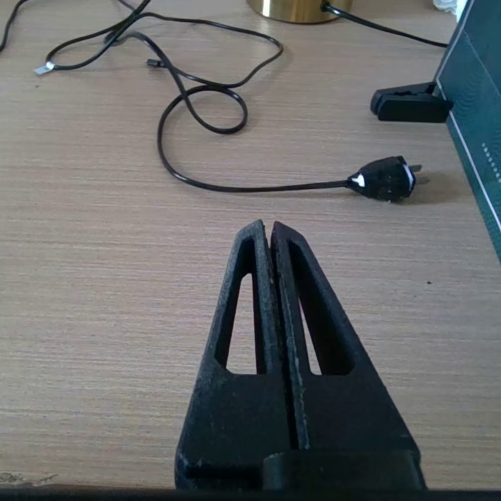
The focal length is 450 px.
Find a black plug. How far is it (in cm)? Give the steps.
Location: (385, 179)
Opposite edges: (377, 160), (397, 201)
Size in pixels = √((397 − 377)² + (201 − 160)²) = 46 px
True size ≈ 3.6 cm
Distance from the camera = focal length × true size / size in pixels = 450 × 3.6 / 46 = 35.2 cm
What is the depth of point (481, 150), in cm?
35.4
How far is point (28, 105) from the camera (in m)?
0.404
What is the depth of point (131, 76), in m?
0.436
